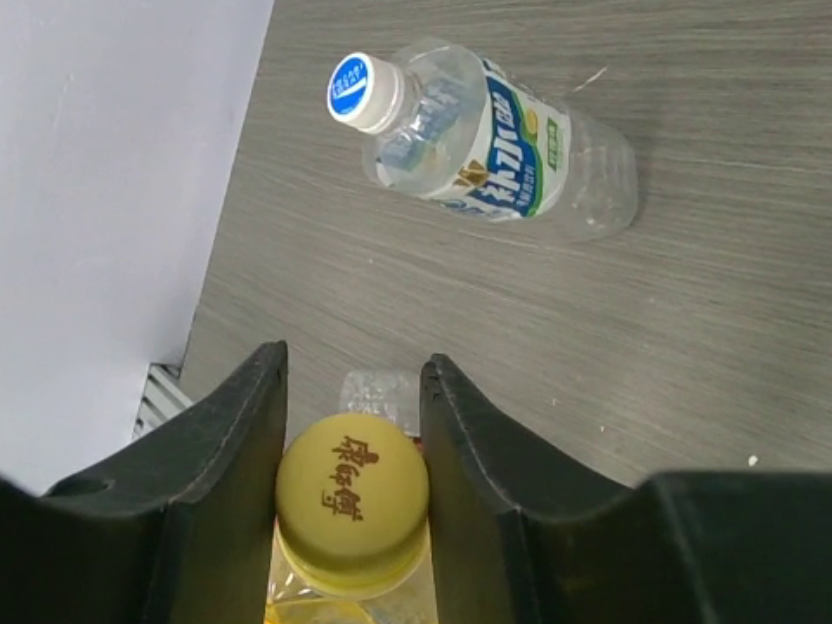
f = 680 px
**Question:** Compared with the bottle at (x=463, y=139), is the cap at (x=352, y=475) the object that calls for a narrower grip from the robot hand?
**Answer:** yes

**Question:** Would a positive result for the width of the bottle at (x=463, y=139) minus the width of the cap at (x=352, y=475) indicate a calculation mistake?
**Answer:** no

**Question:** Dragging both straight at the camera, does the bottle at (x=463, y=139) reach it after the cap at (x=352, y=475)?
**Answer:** yes

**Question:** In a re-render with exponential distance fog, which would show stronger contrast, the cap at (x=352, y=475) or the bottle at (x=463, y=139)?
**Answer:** the cap

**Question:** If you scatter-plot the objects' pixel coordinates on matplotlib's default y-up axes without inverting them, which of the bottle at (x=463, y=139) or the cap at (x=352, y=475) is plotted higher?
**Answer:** the cap

